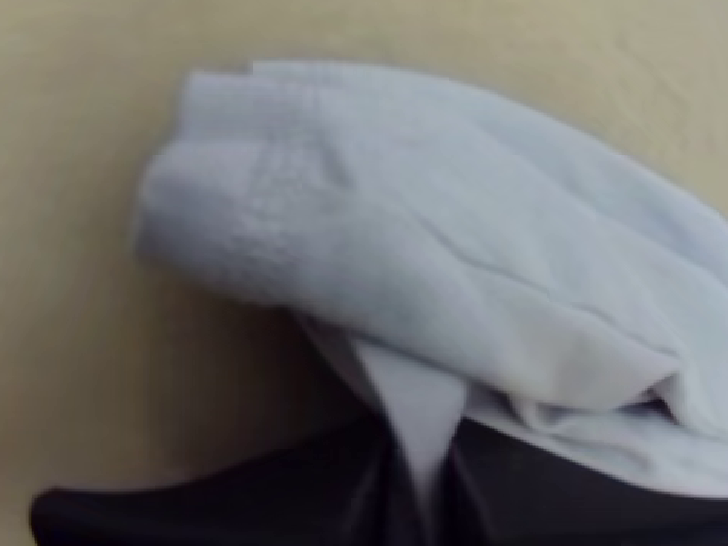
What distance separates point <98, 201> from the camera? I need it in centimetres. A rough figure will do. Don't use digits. Ten centimetres.
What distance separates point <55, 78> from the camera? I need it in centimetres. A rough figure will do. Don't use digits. Nine centimetres.
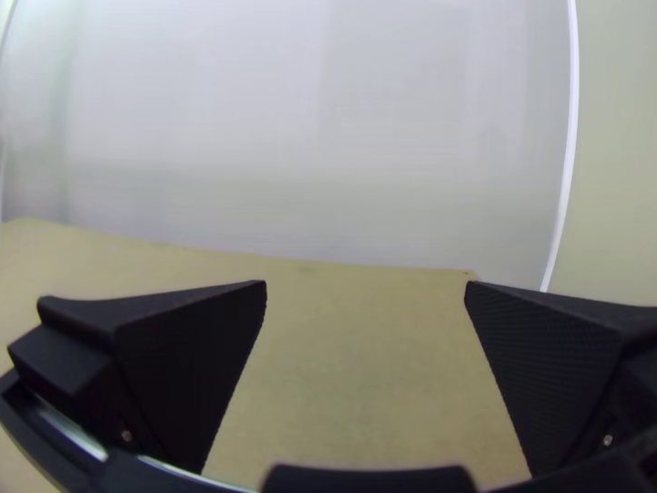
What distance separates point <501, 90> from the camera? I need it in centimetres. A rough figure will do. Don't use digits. Fifty-three centimetres.
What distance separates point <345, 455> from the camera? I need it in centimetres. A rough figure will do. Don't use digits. Twenty centimetres.
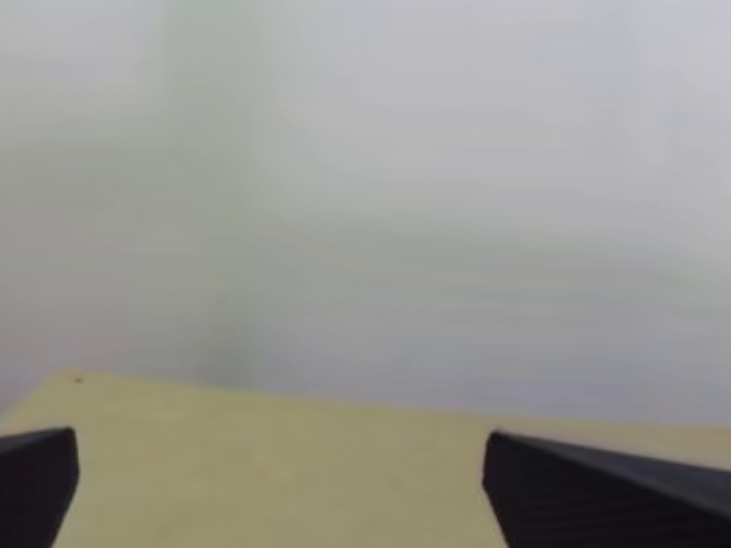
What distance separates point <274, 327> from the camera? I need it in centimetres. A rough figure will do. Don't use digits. Sixty-five centimetres.
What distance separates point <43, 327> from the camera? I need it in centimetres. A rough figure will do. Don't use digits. Sixty-three centimetres.
